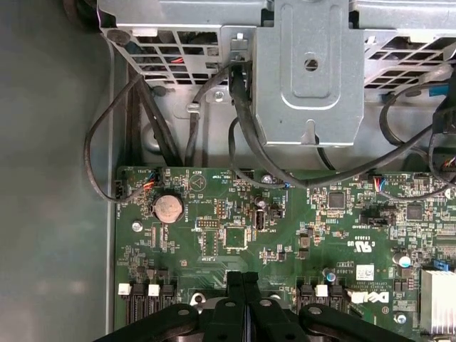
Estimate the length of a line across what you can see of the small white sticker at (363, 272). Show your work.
Real size ~ 1.4 cm
Opposite edges: (355, 272), (374, 272)
Size in the image = 374 - 355 = 19 px
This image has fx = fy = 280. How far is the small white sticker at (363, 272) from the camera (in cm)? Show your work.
Distance = focal length * real size / size in the image = 280 * 1.4 / 19 = 20.6 cm
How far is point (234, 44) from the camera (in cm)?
14.3
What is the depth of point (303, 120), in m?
0.12
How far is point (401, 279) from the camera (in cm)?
20.7
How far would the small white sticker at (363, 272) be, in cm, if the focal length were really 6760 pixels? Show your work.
Distance = focal length * real size / size in the image = 6760 * 1.4 / 19 = 498.1 cm
